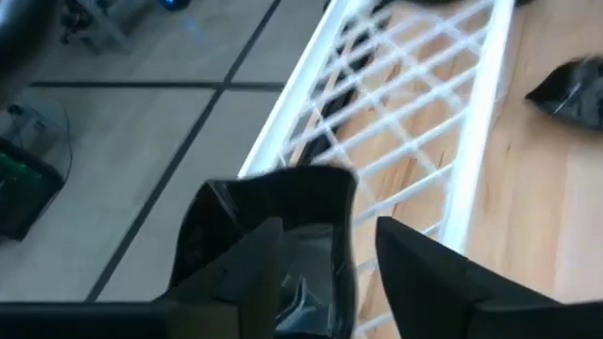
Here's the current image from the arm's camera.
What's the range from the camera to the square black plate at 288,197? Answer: 169 millimeters.
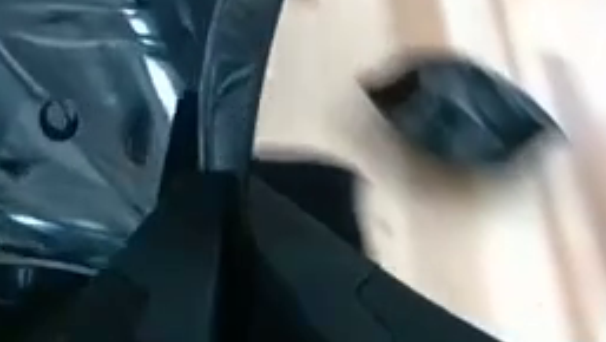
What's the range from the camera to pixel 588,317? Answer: 424 millimeters.
